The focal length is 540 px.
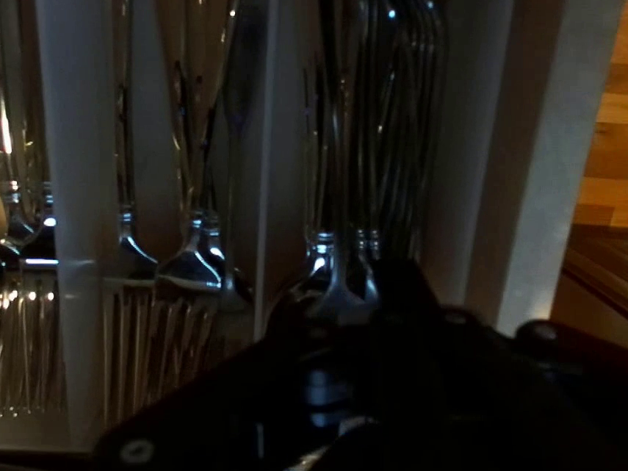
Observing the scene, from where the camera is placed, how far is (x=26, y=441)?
0.23 meters

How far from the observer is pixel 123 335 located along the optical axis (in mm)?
225

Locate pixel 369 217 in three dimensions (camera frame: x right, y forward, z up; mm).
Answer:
(22, 215, 7)

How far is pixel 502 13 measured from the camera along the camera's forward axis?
17.2 centimetres

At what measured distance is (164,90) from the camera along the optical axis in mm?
203

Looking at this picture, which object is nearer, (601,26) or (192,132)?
(601,26)

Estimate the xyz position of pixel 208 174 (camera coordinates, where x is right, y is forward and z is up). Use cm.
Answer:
(-4.2, 21.4, 2.4)

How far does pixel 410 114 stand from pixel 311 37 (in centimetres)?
4.6

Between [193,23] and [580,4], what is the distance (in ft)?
0.41

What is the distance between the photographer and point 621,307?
0.65 metres

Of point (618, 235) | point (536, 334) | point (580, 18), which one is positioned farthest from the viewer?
point (618, 235)

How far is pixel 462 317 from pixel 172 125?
135 millimetres

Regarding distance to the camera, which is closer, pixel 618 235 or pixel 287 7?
pixel 287 7

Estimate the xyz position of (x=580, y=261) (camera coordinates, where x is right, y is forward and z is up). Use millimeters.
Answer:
(384, 797, -37)

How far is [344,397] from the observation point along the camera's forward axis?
0.12 m

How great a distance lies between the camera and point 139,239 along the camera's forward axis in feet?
0.72

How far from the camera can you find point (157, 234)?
220mm

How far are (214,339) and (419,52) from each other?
0.14 meters

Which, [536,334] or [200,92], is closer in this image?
[536,334]

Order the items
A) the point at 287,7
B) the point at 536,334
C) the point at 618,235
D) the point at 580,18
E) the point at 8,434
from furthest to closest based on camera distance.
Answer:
1. the point at 618,235
2. the point at 8,434
3. the point at 287,7
4. the point at 580,18
5. the point at 536,334

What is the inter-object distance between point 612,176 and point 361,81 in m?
0.96

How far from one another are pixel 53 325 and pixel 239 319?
80 millimetres

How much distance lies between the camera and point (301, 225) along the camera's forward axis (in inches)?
8.58
